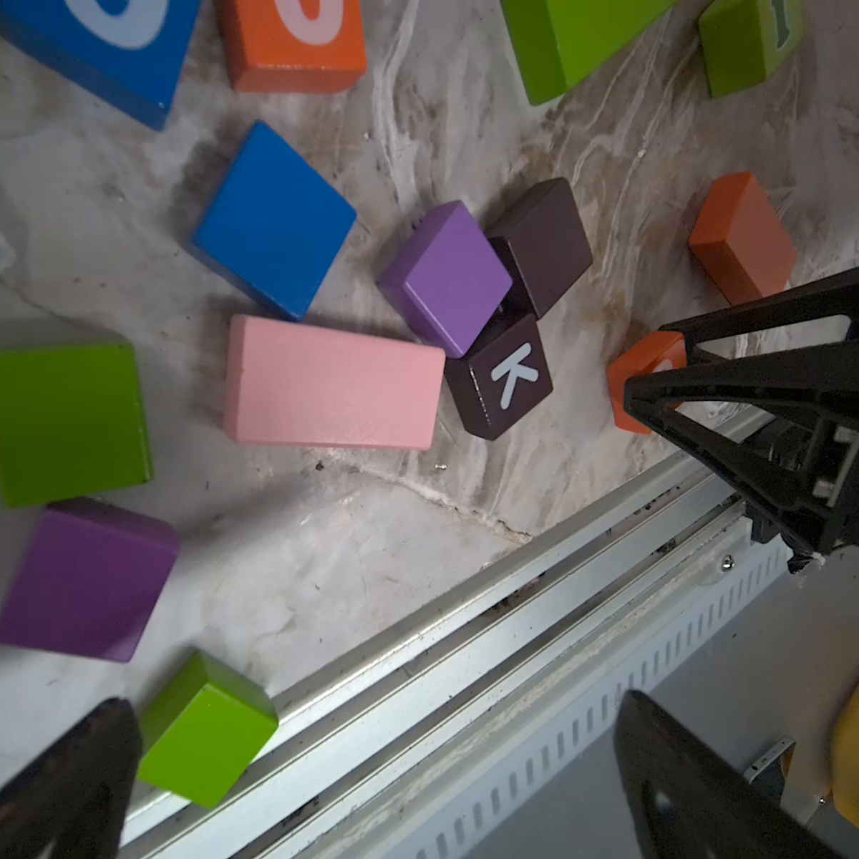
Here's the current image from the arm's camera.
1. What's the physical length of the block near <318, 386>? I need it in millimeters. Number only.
60
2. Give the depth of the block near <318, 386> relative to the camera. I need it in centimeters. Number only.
12.5
